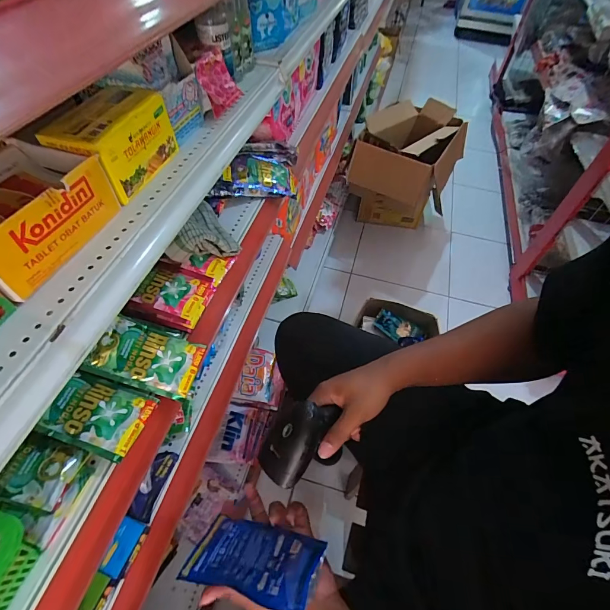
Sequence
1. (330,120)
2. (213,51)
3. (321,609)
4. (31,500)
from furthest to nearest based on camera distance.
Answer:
1. (330,120)
2. (213,51)
3. (321,609)
4. (31,500)

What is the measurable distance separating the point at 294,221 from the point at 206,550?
2.391 feet

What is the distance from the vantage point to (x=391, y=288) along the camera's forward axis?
141.9 cm

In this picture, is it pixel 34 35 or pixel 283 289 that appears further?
pixel 283 289

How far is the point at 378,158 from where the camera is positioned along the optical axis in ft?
4.021

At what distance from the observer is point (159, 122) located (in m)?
0.364

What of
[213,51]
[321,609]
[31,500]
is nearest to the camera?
[31,500]

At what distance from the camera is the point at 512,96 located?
2207 mm

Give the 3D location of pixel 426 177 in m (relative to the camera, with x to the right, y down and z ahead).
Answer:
(0.468, -0.491, 1.343)

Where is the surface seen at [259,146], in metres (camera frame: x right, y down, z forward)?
(-0.085, -0.296, 0.653)

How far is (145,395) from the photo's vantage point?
1.323 ft

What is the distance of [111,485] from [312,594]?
25.0 cm

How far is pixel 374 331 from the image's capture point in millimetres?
1070

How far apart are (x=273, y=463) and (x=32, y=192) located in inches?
14.13

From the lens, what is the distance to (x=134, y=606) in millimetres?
465

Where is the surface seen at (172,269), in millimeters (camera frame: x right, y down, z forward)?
(-187, -51, 493)

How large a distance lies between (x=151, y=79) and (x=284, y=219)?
0.483m

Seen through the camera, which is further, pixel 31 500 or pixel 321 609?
pixel 321 609

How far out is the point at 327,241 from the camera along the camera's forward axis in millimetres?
1378

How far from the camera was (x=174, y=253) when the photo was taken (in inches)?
18.49

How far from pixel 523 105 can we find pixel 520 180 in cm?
77.5

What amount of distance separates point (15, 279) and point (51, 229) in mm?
46

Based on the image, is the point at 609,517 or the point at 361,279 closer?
the point at 609,517
